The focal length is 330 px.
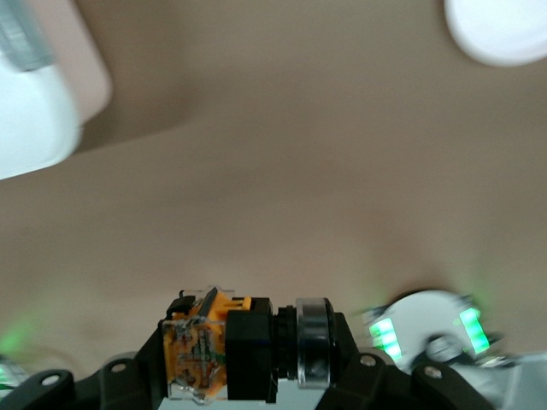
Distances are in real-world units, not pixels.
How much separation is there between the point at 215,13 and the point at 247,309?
15.15 inches

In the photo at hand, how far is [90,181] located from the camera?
0.53 meters

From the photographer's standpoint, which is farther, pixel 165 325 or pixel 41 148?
pixel 41 148

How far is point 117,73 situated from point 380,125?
362mm

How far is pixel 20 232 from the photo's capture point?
58.7 cm

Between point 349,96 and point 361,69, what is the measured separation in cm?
3.5

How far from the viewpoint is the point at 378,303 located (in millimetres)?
635

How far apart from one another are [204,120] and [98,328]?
546 mm

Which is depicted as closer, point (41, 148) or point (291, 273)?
point (41, 148)

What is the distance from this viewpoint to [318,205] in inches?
20.76

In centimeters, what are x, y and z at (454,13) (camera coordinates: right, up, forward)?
(20.2, 21.8, 37.0)

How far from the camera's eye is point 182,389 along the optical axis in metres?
0.12

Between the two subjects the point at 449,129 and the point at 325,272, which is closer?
the point at 449,129

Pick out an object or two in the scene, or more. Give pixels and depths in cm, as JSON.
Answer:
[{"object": "orange switch", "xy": [209, 354], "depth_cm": 12.2}]

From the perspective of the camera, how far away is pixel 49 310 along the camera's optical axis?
696mm

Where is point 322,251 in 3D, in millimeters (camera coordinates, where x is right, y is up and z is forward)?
(82, -79, 575)

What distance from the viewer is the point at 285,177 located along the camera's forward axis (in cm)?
50.4

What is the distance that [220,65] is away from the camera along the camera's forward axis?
426 mm
